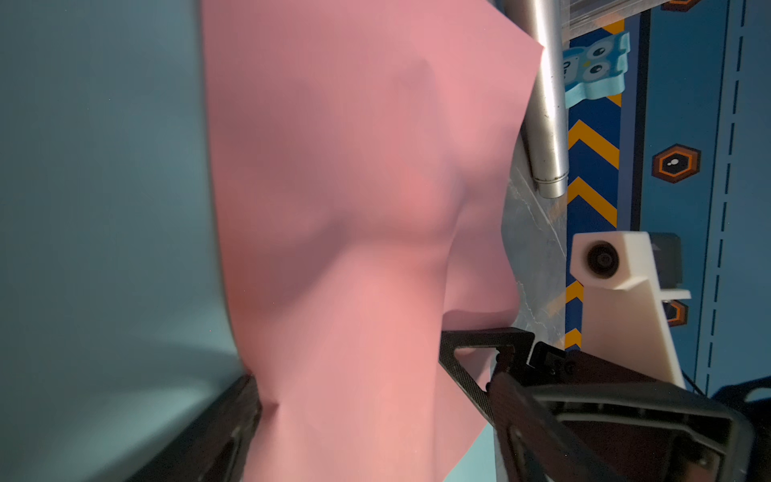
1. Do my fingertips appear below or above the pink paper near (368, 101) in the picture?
Below.
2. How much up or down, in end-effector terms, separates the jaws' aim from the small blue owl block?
Up by 10.6 centimetres.
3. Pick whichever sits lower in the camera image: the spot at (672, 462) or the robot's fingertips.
The spot at (672, 462).
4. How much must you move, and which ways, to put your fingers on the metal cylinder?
Right by 11.1 centimetres, up by 13.2 centimetres and forward by 17.3 centimetres.
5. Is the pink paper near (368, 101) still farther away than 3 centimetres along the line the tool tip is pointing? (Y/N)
Y.
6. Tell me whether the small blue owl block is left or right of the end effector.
Right.
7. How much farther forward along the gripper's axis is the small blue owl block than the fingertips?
20.7 centimetres.
